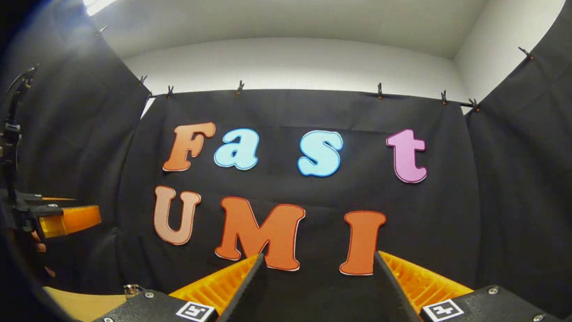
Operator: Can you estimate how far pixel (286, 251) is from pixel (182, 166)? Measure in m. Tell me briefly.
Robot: Just about 0.56m.
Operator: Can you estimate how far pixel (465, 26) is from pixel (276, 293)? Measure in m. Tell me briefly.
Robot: Just about 2.74m.
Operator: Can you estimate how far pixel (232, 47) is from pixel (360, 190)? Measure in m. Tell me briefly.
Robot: Just about 2.10m.
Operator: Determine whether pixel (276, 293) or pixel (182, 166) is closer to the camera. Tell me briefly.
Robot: It looks like pixel (276, 293) is nearer.
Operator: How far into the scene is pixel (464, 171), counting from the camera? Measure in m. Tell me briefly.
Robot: Somewhere near 0.66m.
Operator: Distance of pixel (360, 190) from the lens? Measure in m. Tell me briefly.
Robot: 0.69m from the camera.
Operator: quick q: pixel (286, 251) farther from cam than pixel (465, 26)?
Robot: No
